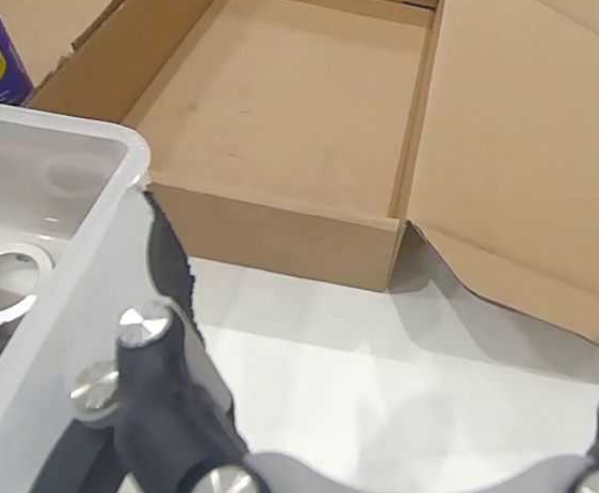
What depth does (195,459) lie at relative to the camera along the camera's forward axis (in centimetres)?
7.6

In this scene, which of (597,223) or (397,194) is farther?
(397,194)

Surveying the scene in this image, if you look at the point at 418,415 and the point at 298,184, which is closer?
the point at 418,415

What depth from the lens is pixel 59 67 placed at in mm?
324

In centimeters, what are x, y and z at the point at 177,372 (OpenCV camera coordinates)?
(-1.7, 1.8, 8.5)

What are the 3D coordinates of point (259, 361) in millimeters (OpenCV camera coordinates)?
(-19, 59, 292)

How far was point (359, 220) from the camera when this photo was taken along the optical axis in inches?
10.17

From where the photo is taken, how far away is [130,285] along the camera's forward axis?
9.9 centimetres

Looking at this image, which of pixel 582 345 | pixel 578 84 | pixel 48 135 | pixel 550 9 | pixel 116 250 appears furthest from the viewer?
pixel 550 9

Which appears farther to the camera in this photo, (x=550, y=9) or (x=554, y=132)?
(x=550, y=9)

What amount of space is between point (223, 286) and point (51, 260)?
0.089 meters

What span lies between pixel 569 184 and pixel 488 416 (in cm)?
15.1

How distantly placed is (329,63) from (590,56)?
0.233m

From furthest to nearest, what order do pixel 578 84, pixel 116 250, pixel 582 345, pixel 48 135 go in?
pixel 578 84, pixel 582 345, pixel 48 135, pixel 116 250

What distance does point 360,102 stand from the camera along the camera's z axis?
0.396m

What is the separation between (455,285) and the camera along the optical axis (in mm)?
309

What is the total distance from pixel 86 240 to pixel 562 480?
187 mm

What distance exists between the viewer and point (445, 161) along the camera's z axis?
0.913ft

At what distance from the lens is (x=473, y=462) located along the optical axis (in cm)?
25.8

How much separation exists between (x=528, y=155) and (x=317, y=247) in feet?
0.478

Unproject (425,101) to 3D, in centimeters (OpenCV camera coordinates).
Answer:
(8.0, -9.3, 32.1)

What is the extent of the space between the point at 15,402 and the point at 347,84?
1.005ft

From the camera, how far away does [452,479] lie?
25.5cm
